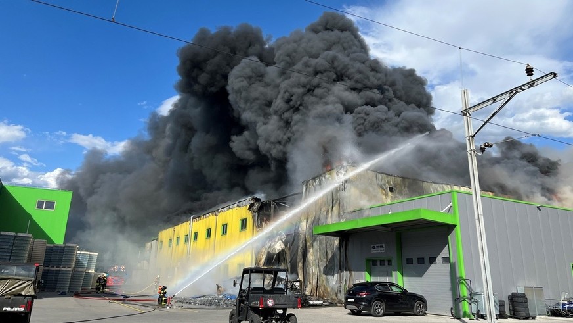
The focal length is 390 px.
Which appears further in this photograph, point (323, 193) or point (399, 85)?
point (399, 85)

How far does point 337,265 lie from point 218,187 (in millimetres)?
30614

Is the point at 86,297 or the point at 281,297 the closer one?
the point at 281,297

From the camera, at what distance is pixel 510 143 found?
137 feet

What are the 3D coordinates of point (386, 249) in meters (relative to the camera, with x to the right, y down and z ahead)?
(4.49, 3.96, 17.73)

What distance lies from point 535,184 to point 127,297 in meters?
35.6

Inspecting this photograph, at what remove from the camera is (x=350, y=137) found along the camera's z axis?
29.7m

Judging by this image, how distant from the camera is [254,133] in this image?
41.8 m

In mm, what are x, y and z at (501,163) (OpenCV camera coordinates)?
(21399, 196, 39125)

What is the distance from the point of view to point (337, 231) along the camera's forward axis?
18891 mm

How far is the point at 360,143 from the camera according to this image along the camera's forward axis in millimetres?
29531

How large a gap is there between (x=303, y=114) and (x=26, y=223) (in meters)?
23.5

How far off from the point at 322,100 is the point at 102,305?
2236 cm

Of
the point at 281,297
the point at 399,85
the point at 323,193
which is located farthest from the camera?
the point at 399,85

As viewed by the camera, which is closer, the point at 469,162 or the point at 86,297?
the point at 469,162

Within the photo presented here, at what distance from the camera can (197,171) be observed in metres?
52.9

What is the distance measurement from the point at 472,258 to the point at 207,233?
1079 inches

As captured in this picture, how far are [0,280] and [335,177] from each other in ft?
52.8

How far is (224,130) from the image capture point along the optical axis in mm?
48719

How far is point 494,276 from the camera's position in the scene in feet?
48.5

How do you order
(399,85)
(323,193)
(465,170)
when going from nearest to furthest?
(323,193) < (465,170) < (399,85)

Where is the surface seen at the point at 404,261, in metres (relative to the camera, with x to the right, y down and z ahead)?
(5.13, 4.33, 17.09)

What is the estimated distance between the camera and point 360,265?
62.4 feet
